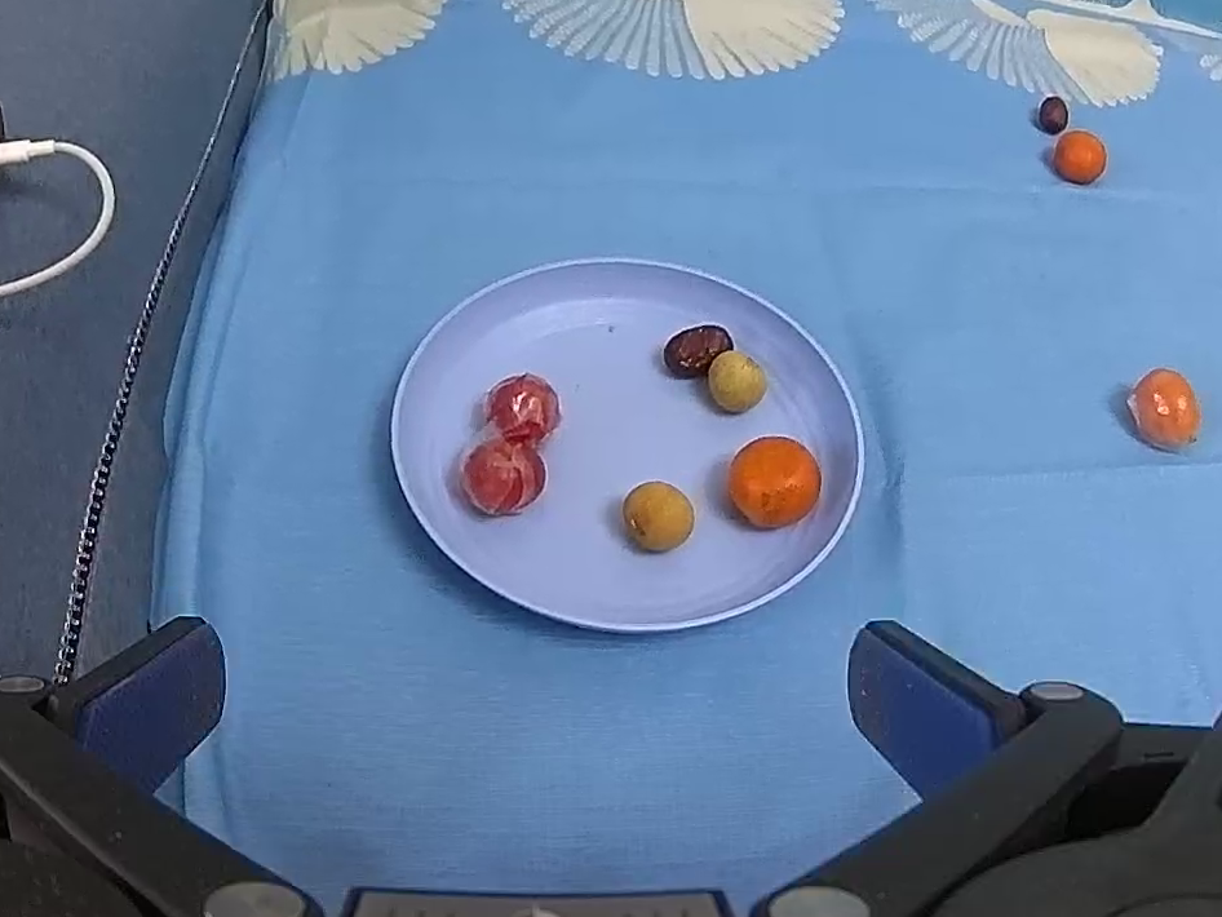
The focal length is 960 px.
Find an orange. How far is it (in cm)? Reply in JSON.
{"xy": [774, 482], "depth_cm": 37.0}
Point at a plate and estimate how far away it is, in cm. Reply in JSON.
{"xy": [494, 566], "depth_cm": 36.9}
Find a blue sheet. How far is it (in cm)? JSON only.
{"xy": [959, 255], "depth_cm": 50.2}
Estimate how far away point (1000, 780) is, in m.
0.076
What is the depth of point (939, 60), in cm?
63.4
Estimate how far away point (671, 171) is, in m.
0.547
